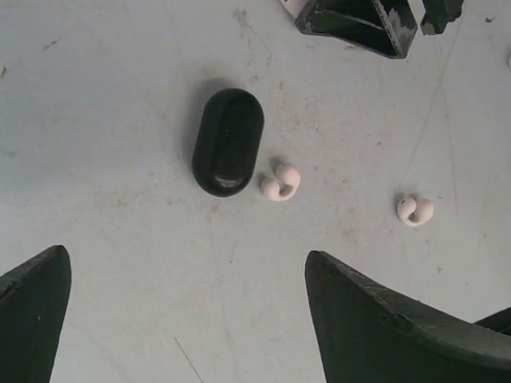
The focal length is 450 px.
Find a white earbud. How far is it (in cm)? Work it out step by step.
Position in the image: (279, 193)
Edge pixels: (268, 198), (296, 170)
Apparent size = √((296 − 268)² + (198 − 170)²) = 40 px
Physical size ≈ 2.6 cm
Distance from the camera = focal length × physical size ÷ apparent size = 450 × 2.6 ÷ 40 = 29.2 cm
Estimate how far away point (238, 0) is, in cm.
28.9
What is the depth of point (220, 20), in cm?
28.5
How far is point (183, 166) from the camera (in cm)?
27.9
